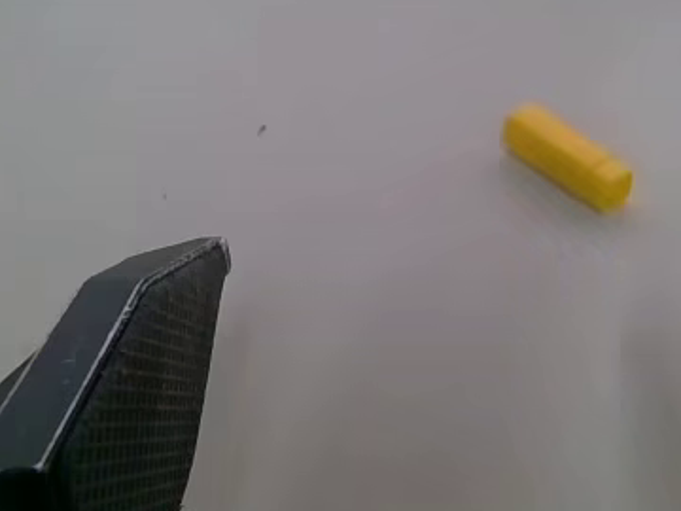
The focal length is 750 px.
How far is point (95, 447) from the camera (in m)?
0.063
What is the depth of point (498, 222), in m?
0.166
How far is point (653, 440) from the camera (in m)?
0.123
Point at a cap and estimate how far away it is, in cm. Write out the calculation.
Position in the image: (570, 158)
Opposite edges: (507, 115), (629, 201)
Size in the image = √((629 - 507)² + (201 - 115)²) = 149 px
True size ≈ 3.6 cm
Depth = focal length · true size / size in the image = 750 · 3.6 / 149 = 18.1 cm
